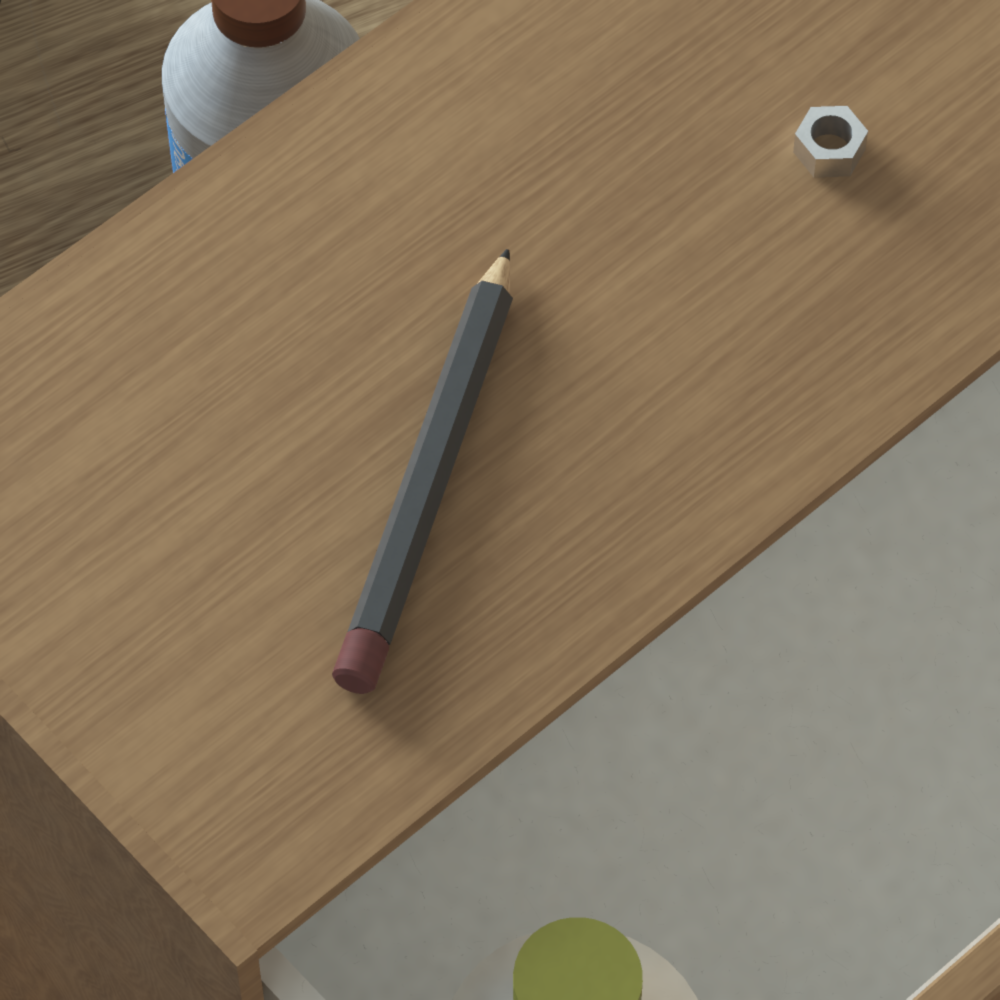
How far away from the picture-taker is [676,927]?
43.87 inches

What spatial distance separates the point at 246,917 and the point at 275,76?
1.438 feet

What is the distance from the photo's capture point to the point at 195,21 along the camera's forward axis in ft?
4.372

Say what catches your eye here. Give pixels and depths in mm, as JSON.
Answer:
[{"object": "nut", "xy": [830, 125], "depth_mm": 1043}]

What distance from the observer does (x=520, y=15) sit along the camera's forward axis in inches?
41.95

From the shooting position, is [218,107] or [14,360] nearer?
[14,360]

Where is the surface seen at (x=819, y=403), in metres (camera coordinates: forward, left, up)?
(1.007, -0.078, 0.024)

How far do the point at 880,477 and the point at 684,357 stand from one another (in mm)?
185

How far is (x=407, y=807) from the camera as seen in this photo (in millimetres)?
953

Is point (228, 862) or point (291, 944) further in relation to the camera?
point (291, 944)

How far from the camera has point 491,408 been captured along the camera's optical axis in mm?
1006

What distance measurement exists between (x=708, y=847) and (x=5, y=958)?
0.655 ft

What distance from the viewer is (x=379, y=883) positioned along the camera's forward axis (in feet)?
3.678

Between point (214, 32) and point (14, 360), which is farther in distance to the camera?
point (214, 32)

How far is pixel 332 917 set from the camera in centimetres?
111.6

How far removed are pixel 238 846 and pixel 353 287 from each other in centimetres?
15.5

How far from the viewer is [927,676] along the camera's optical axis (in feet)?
3.781

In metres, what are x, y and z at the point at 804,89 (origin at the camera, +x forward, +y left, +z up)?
(1.054, -0.078, 0.105)
